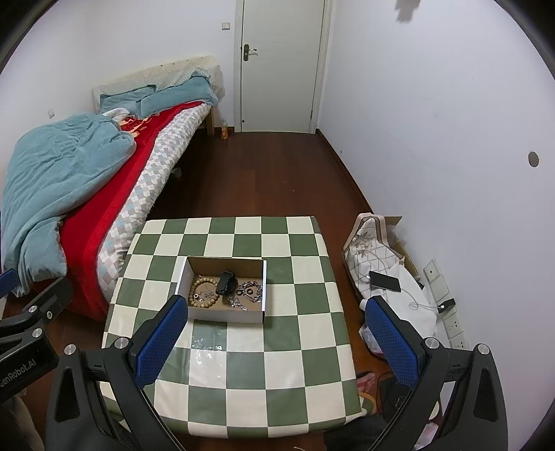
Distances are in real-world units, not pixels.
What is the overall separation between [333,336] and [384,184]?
3.308ft

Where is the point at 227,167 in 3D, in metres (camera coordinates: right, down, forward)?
(-0.403, -0.567, 1.670)

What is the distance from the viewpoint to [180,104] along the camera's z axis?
1453 millimetres

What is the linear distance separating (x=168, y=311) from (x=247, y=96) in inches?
92.95

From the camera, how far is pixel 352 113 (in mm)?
1386

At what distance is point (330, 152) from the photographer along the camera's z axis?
1.932 meters

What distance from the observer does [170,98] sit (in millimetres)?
1454

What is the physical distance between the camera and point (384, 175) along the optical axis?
110.4 cm

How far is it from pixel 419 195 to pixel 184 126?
1.404 meters

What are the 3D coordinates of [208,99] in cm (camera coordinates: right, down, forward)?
(-60.8, -123.5, 157.8)

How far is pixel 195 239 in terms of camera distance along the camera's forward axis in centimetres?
56.9

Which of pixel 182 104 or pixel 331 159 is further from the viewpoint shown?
pixel 331 159

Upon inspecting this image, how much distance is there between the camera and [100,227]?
1.671 feet

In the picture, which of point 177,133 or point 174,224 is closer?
point 174,224

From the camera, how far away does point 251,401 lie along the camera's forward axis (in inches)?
12.26

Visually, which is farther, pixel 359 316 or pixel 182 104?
pixel 182 104

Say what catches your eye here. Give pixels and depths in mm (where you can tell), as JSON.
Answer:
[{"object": "wooden bead bracelet", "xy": [204, 290]}, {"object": "cardboard box", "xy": [227, 316], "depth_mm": 392}, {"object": "phone", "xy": [384, 281], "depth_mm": 781}]

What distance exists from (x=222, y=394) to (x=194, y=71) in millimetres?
2361
